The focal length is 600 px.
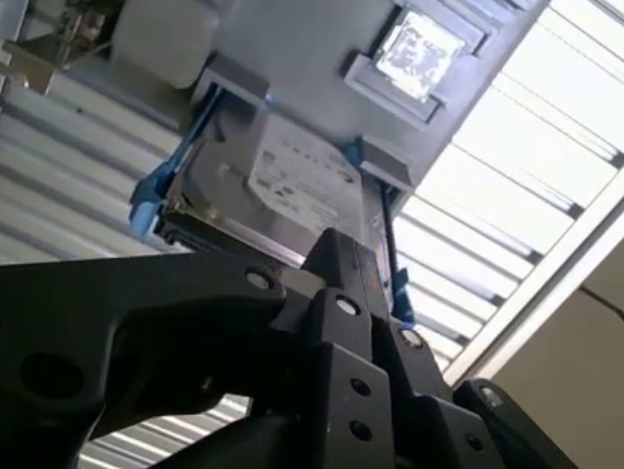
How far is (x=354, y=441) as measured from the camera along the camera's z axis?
0.077m

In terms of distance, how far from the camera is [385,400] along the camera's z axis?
0.297 feet

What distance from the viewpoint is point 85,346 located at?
0.076 metres

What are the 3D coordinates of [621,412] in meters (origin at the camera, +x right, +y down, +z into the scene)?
(0.820, 0.470, 1.520)

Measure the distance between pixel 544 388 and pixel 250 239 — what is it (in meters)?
1.464

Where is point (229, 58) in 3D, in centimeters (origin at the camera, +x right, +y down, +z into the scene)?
(-4.5, -9.6, 33.4)

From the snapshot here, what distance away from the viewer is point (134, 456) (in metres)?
0.489

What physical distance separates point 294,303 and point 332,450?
48 millimetres

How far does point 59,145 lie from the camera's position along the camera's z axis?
0.367 metres

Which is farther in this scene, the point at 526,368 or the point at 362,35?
the point at 526,368

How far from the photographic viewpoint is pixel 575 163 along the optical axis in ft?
1.199

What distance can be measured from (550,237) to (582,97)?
91mm

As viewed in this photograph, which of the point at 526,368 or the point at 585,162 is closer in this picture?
the point at 585,162

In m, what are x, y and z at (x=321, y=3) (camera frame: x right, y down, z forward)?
(0.005, -0.120, 0.320)

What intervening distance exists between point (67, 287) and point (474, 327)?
37.6 centimetres

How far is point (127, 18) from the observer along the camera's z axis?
19.6 centimetres

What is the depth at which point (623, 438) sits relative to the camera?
1.565 metres

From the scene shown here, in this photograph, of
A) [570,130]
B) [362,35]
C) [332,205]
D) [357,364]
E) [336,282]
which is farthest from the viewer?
[570,130]

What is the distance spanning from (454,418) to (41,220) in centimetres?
36.0

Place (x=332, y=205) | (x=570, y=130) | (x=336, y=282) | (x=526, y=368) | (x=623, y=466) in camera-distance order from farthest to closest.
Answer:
(x=623, y=466) → (x=526, y=368) → (x=570, y=130) → (x=332, y=205) → (x=336, y=282)

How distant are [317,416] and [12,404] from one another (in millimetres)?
37

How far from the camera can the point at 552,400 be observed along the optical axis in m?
1.506
